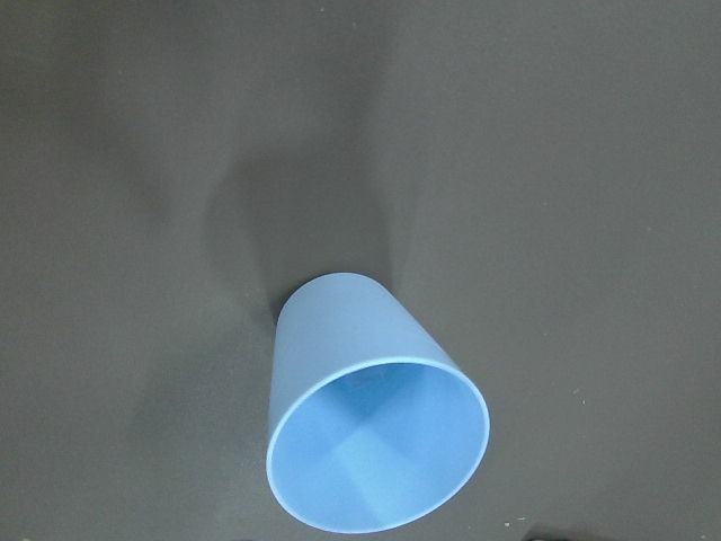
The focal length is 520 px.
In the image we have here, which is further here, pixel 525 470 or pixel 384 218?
pixel 525 470

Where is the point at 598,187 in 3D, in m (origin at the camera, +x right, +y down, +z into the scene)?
(0.111, -0.040, 0.246)

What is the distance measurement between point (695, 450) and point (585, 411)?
0.110 metres

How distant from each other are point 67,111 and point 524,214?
0.191 meters

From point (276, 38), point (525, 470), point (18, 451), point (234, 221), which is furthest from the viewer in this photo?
point (525, 470)

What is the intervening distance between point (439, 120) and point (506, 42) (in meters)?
0.039

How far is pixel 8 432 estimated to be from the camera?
0.768 ft

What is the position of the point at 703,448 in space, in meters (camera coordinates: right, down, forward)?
(0.233, 0.119, 0.355)

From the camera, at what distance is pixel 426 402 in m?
0.215

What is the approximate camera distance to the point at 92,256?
208 millimetres

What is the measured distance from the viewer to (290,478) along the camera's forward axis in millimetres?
186

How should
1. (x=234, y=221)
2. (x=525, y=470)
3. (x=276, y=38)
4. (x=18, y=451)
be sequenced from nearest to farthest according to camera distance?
(x=276, y=38), (x=234, y=221), (x=18, y=451), (x=525, y=470)

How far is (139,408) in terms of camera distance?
0.244 meters

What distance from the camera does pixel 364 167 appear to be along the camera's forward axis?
0.710 feet

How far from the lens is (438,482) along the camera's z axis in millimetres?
199

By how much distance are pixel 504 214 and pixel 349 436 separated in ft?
0.398

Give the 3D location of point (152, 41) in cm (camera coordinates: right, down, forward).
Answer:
(-7.2, -8.0, 18.0)

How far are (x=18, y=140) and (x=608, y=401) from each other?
323 mm

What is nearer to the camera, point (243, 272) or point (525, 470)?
point (243, 272)

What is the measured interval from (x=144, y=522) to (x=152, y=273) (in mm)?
146

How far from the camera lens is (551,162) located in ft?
0.770

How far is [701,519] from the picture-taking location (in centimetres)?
39.5

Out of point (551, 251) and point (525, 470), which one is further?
point (525, 470)
